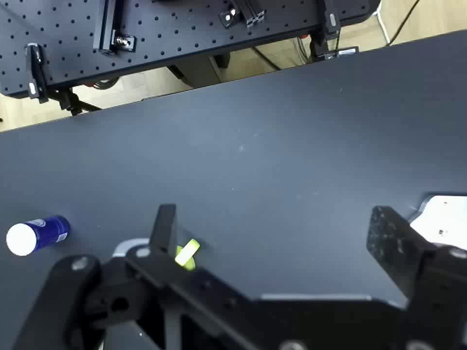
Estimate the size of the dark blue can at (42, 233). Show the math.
Actual size ≈ 11.0 cm
Edge pixels: (7, 243), (69, 227)
Size in the image = √((69 − 7)² + (243 − 227)²) = 64 px
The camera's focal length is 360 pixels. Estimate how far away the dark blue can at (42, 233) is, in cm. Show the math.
Depth = focal length × actual size / size in the image = 360 × 11.0 / 64 = 61.9 cm
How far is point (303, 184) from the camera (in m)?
0.619
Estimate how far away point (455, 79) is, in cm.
57.8
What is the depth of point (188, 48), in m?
0.607
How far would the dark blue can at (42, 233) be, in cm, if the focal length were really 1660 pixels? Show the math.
Depth = focal length × actual size / size in the image = 1660 × 11.0 / 64 = 285.3 cm
